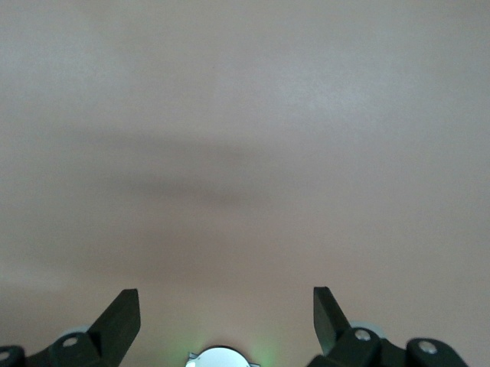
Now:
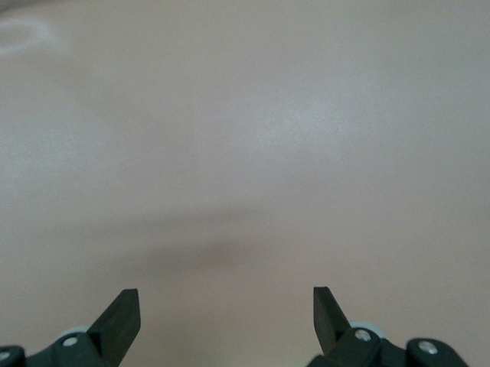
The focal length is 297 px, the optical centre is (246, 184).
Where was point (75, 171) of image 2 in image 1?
[84, 108]
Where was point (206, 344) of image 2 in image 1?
[183, 300]
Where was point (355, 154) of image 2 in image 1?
[374, 157]
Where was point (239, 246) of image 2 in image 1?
[234, 220]
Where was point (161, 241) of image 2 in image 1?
[158, 197]
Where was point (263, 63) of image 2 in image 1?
[304, 37]
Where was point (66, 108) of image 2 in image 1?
[83, 37]
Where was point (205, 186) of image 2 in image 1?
[213, 154]
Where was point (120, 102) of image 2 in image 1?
[142, 45]
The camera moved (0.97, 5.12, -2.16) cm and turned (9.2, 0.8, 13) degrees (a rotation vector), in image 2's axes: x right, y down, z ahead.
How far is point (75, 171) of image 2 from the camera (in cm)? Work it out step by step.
In image 1: (84, 108)
Lens distortion: small
With the camera's turn undone = (84, 108) rotated by (-9.2, -0.8, -13) degrees = (74, 194)
Parallax in y = 194 − 171 = 23 px
Pixels from centre = 194 − 184 = 10 px
Depth = (focal length × move down − pixels from centre × move ahead) / parallax = (297 × 5.12 − 10 × (-2.16)) / 23 = (1520.64 − (-21.6)) / 23 = 1542.24 / 23 = 67.1 cm
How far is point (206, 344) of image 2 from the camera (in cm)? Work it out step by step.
In image 1: (183, 300)
Lens distortion: small
With the camera's turn undone = (183, 300) rotated by (-9.2, -0.8, -13) degrees = (209, 372)
Parallax in y = 372 − 344 = 28 px
Pixels from centre = 372 − 184 = 188 px
Depth = (focal length × move down − pixels from centre × move ahead) / parallax = (297 × 5.12 − 188 × (-2.16)) / 28 = (1520.64 − (-406.08)) / 28 = 1926.72 / 28 = 68.8 cm
